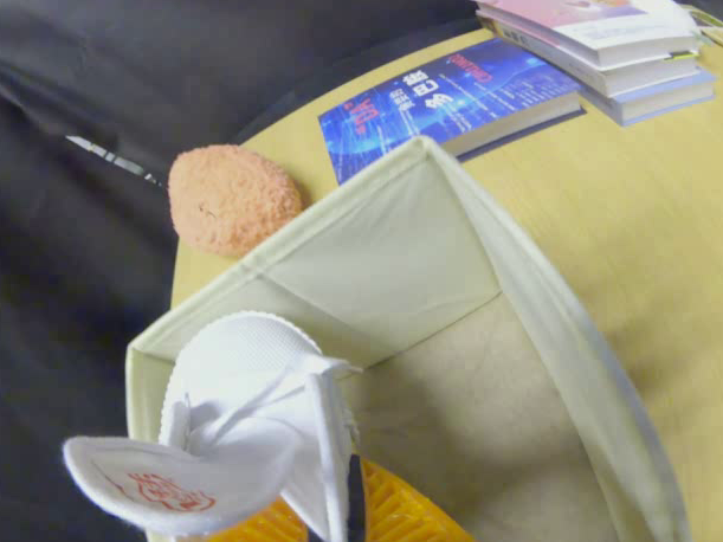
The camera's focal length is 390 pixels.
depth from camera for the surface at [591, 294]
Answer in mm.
239
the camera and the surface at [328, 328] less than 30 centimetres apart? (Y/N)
Y
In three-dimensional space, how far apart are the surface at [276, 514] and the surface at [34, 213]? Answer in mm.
632
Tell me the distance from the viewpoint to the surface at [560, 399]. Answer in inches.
8
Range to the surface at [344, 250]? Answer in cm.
18
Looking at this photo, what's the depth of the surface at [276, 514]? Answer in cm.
9
